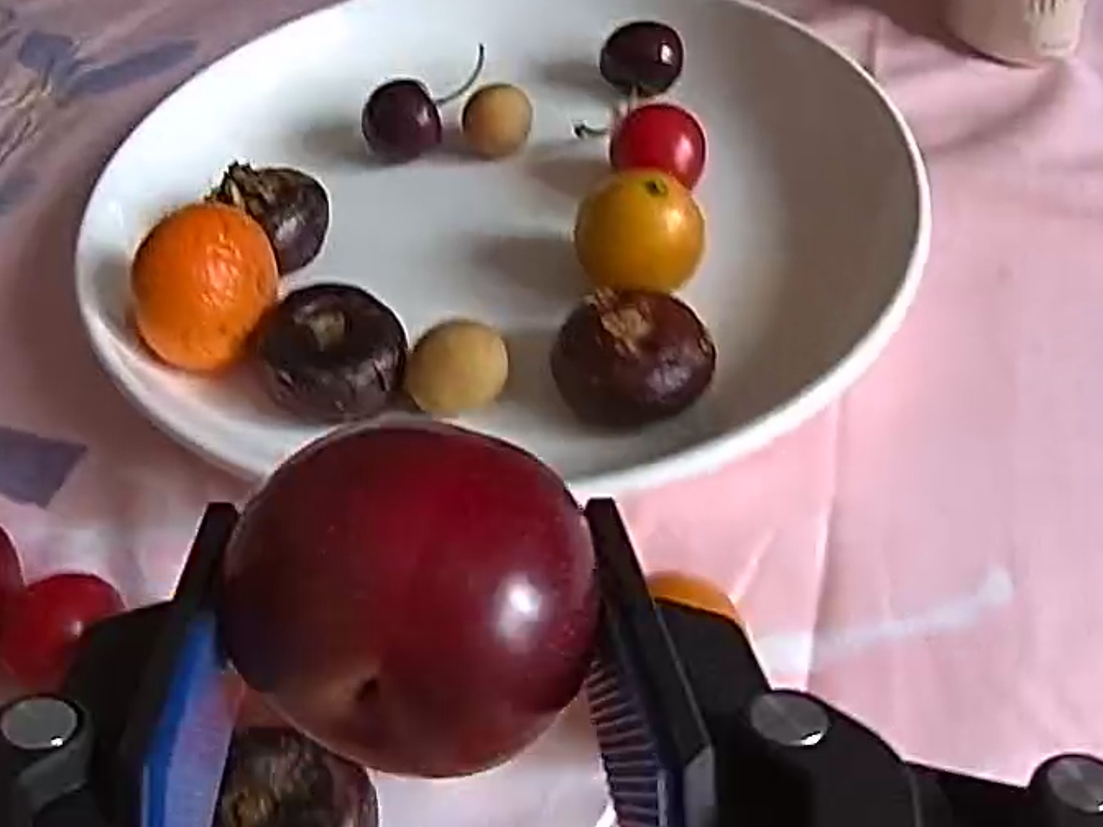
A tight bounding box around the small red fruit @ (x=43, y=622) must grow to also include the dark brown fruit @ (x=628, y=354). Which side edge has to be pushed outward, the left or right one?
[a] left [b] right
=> b
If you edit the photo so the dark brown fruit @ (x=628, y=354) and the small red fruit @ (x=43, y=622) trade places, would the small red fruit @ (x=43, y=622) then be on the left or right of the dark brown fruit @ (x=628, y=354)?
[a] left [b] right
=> b
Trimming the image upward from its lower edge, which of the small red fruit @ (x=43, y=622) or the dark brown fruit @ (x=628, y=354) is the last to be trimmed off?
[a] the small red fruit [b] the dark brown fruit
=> b
